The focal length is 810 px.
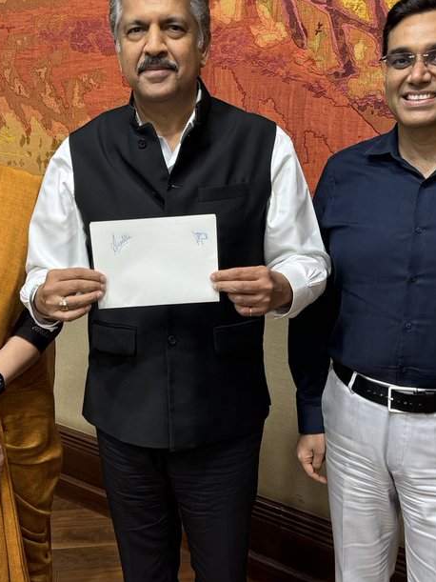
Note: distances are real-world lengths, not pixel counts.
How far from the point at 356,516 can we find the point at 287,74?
1154 mm

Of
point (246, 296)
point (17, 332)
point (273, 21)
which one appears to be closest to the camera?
point (246, 296)

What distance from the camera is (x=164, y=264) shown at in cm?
137

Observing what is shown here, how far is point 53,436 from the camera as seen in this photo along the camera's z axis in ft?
6.18

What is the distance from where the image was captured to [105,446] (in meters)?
1.65

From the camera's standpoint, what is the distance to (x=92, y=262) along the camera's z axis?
143 cm

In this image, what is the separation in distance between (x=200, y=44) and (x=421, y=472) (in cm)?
87

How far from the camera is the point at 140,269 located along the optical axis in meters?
1.37

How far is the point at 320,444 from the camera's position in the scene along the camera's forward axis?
1.70 metres

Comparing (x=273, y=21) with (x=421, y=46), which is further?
(x=273, y=21)

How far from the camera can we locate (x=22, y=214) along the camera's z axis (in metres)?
1.69

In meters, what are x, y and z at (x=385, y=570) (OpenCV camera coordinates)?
(0.35, 0.58, 1.66)

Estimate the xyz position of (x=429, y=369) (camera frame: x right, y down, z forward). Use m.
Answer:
(0.38, 0.14, 1.47)

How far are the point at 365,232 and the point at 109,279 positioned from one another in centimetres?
48

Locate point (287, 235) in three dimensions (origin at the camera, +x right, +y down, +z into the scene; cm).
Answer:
(13, -10, 152)

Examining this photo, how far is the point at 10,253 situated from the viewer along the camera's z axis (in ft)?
5.45

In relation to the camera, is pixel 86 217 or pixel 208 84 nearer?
pixel 86 217

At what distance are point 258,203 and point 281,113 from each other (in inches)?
30.0

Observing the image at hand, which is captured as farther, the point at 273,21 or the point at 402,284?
the point at 273,21

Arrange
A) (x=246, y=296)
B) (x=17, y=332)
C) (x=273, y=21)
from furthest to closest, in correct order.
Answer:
(x=273, y=21)
(x=17, y=332)
(x=246, y=296)

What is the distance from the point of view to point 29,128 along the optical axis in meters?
2.80

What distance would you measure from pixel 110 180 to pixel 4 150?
1.56m

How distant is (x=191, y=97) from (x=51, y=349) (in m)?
0.77
